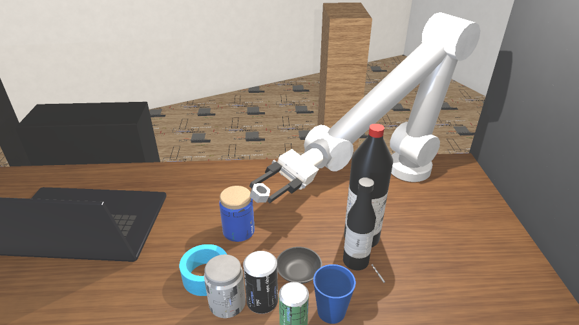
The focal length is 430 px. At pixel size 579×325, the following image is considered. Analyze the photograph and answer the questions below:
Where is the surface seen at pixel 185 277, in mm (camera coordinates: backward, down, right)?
(-887, 241, -216)

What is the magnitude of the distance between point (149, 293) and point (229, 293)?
8.26 inches

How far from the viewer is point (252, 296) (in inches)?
33.00

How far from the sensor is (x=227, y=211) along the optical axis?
97.5 cm

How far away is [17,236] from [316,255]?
0.66 meters

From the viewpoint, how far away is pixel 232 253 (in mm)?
1003

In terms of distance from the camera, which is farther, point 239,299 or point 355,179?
point 355,179

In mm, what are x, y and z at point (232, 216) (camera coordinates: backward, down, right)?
(-979, 124, -132)

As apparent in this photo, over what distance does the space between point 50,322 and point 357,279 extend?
64.1 cm

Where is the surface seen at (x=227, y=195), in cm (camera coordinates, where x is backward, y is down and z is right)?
(-99.2, 7.6, -14.4)

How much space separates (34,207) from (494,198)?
111.3 cm

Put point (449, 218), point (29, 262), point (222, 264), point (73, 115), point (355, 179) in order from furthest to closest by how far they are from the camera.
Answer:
point (73, 115) > point (449, 218) > point (29, 262) > point (355, 179) > point (222, 264)

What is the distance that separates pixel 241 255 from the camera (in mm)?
998

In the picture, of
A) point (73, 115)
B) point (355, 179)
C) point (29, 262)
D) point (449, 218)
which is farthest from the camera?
point (73, 115)

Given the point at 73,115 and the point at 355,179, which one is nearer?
the point at 355,179

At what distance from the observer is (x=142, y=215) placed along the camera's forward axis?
1095 mm

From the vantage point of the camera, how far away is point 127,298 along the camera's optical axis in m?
0.90

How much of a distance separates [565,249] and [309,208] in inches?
23.15

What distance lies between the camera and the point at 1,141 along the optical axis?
2283 millimetres

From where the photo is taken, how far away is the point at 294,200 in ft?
3.81

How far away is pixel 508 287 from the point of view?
0.92m

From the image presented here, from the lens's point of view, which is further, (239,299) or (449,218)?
(449,218)

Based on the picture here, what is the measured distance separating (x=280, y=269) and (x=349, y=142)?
1.296 feet
